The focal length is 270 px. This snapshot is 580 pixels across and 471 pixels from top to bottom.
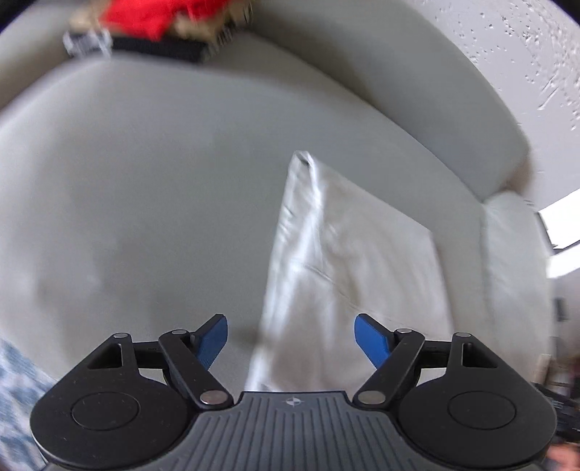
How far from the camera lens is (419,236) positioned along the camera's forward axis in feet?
1.02

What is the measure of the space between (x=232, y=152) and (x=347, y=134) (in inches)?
7.56

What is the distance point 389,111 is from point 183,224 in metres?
0.50

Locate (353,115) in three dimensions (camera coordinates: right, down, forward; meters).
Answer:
(0.098, -0.226, 0.384)

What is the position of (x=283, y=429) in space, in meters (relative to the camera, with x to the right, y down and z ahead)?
(-0.002, 0.038, 0.049)

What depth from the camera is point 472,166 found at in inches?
20.21

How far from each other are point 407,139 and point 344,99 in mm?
154

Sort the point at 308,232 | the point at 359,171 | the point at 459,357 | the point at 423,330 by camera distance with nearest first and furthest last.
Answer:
1. the point at 459,357
2. the point at 308,232
3. the point at 423,330
4. the point at 359,171

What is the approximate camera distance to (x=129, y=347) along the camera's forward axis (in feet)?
0.25

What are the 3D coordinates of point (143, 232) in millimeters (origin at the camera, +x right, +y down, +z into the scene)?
(-101, -14, 159)

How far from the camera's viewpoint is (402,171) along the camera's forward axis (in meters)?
0.38

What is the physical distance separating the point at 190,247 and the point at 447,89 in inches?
23.12

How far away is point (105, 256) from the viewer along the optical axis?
138 mm

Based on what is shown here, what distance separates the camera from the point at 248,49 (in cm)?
34.2

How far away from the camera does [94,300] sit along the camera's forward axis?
0.12 meters

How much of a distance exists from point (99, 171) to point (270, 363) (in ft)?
0.61

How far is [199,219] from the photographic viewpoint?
186mm

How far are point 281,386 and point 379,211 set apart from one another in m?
0.21

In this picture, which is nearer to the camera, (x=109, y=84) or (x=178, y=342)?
(x=178, y=342)

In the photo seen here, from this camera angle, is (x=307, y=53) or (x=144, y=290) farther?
(x=307, y=53)

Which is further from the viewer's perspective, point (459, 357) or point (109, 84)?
point (109, 84)

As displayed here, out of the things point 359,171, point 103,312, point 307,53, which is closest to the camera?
point 103,312

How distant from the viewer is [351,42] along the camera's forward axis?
15.76 inches
